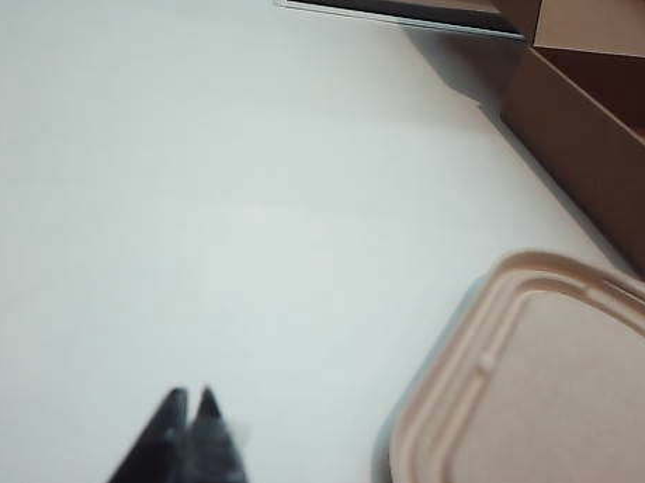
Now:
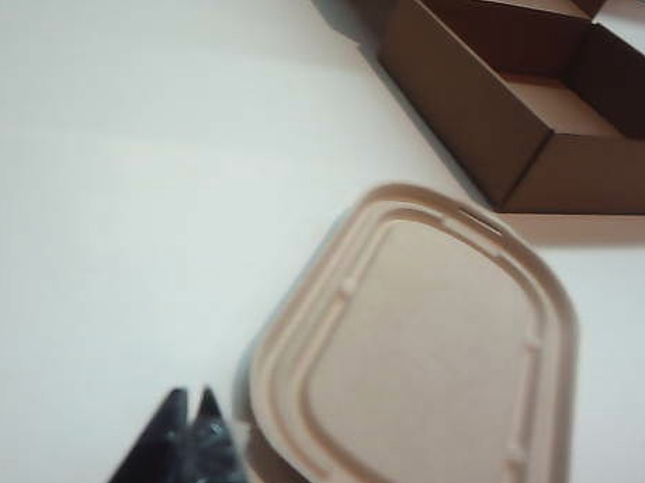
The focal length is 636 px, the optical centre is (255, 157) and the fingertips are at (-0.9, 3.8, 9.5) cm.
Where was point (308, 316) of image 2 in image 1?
[445, 394]
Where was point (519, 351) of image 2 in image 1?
out of view
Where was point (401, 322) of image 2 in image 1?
[547, 402]
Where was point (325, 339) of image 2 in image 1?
[465, 418]
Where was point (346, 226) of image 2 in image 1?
[481, 297]
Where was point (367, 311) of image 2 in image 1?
[510, 388]
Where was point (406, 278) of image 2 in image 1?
[550, 354]
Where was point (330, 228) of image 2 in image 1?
[464, 298]
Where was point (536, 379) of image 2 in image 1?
out of view
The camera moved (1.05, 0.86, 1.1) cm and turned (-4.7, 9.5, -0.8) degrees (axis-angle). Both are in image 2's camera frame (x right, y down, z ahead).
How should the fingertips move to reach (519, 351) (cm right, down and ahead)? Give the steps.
In image 1: out of view, so can't triangulate
Depth ~ 29.8 cm
Right of the camera = (x - centre x) * depth / focal length = (519 - 255) * 29.8 / 636 = 12.4 cm
Down from the camera = (y - centre y) * depth / focal length = (351 - 157) * 29.8 / 636 = 9.1 cm
From the fingertips = (right, down, depth) - fingertips = (12.4, 9.1, 29.8) - (-0.9, 3.8, 9.5) = (13.3, 5.3, 20.3) cm
Is that point where the fingertips would close? no
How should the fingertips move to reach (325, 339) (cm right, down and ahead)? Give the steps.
In image 1: (465, 418)
Lens distortion: small
With the camera's turn undone = (465, 418) rotated by (4.7, -9.5, 0.8) degrees = (346, 352)
Parallax in x = 346 - 325 = 21 px
Pixels from centre = 346 - 255 = 91 px
Depth = (focal length * move right - pixels from centre * move ahead) / parallax = (636 * 1.05 - 91 * 1.1) / 21 = (667.8 - 100.1) / 21 = 567.7 / 21 = 27.0 cm
Right of the camera = (x - centre x) * depth / focal length = (325 - 255) * 27.0 / 636 = 3.0 cm
Down from the camera = (y - centre y) * depth / focal length = (339 - 157) * 27.0 / 636 = 7.7 cm
From the fingertips = (right, down, depth) - fingertips = (3.0, 7.7, 27.0) - (-0.9, 3.8, 9.5) = (3.9, 3.9, 17.5) cm
Is that point where the fingertips would close? no
